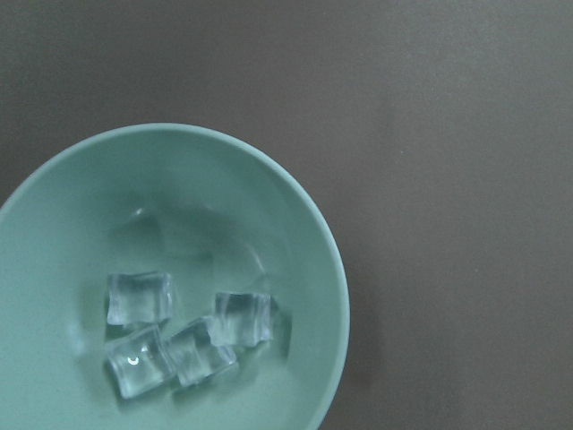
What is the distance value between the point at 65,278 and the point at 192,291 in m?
0.058

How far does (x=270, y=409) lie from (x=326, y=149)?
0.129 m

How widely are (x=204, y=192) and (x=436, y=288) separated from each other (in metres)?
0.122

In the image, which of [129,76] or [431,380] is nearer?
[431,380]

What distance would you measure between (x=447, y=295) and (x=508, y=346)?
0.038 m

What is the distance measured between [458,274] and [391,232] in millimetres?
38

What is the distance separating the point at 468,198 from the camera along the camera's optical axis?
0.205m

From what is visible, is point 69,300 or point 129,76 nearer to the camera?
point 69,300

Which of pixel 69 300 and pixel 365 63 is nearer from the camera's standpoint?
pixel 69 300

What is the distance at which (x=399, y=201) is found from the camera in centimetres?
20.6

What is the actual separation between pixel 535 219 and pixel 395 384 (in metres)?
0.106

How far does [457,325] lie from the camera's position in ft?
0.653

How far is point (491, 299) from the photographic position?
0.200 m

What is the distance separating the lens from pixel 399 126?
21.1 cm

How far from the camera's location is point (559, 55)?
0.703 ft

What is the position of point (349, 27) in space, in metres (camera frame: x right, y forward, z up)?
(0.033, 0.219, 0.099)

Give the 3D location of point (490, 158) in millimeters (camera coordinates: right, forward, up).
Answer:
(102, 208, 28)

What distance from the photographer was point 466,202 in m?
0.205

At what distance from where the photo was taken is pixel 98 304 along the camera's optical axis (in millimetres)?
201

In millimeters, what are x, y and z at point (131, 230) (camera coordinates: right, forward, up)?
(-78, 207, -9)

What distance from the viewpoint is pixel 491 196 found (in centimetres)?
20.5
